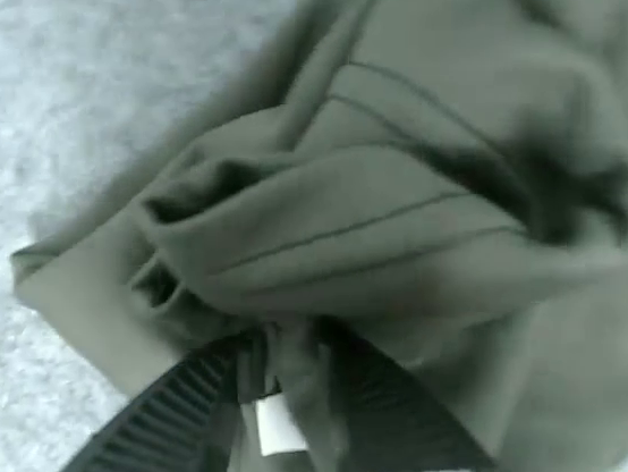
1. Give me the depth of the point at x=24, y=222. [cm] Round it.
13 centimeters.
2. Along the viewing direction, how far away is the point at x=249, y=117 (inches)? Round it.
I'd estimate 5 inches.
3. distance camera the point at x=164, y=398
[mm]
Its depth is about 98 millimeters.
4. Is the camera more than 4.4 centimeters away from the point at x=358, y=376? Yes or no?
Yes
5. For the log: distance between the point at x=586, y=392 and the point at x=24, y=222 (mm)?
Looks like 154 millimeters.
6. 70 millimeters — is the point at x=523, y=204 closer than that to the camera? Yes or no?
No
